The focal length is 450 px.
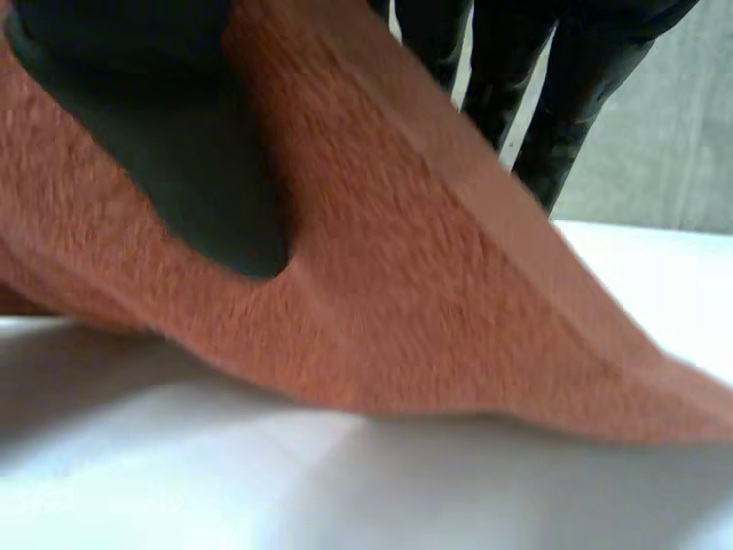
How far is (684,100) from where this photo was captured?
49.0cm

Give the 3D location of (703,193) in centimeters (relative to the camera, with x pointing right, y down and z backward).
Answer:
(38.0, -8.7, -49.7)

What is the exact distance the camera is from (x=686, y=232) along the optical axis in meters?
0.501

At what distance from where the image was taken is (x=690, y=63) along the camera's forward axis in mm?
480

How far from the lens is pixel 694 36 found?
0.472 meters

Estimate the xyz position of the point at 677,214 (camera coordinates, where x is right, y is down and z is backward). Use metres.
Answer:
(0.365, -0.065, -0.518)

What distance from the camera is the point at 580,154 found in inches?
22.60

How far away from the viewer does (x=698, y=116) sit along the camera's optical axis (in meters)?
0.485

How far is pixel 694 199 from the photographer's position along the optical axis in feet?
1.655

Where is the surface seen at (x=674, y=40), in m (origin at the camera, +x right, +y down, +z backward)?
(0.338, -0.250, -0.485)

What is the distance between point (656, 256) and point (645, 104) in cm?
20.7

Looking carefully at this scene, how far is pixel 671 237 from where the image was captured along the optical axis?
482 mm

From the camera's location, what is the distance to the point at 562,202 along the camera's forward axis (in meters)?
0.604
